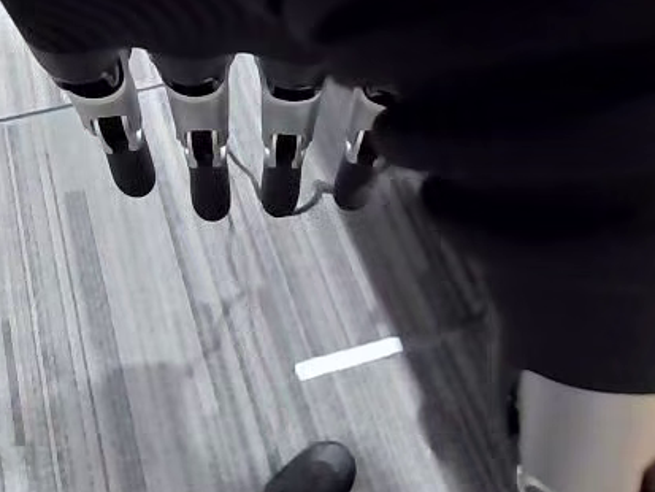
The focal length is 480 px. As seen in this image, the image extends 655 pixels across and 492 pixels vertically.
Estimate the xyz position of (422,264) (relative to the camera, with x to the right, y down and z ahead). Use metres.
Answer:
(0.128, 0.025, 0.655)

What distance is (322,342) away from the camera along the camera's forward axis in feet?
1.957

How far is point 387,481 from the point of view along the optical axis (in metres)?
0.538

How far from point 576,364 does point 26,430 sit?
611 mm

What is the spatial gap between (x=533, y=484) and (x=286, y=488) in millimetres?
484

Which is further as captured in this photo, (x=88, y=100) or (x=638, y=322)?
(x=88, y=100)

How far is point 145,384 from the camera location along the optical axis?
550 mm

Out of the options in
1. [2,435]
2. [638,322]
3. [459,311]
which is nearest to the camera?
[638,322]

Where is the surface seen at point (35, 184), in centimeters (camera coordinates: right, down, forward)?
(-39.8, -8.3, 63.9)

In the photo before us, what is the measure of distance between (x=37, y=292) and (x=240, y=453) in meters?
0.321

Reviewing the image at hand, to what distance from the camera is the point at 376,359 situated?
59.5 cm

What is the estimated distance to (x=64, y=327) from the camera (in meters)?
0.566

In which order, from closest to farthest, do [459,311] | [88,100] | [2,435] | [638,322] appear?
1. [638,322]
2. [88,100]
3. [2,435]
4. [459,311]

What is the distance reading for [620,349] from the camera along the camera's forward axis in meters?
0.064

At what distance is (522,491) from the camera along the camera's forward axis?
0.295 ft

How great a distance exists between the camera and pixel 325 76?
135 millimetres

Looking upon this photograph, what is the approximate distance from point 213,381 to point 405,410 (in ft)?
0.765

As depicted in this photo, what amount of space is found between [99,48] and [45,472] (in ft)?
1.847

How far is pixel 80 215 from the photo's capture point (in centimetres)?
62.9

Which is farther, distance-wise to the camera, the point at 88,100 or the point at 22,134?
the point at 22,134

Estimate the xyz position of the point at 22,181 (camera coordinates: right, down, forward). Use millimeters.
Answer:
(-415, -87, 638)

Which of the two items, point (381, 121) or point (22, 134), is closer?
point (381, 121)

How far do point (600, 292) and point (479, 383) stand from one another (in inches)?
22.91
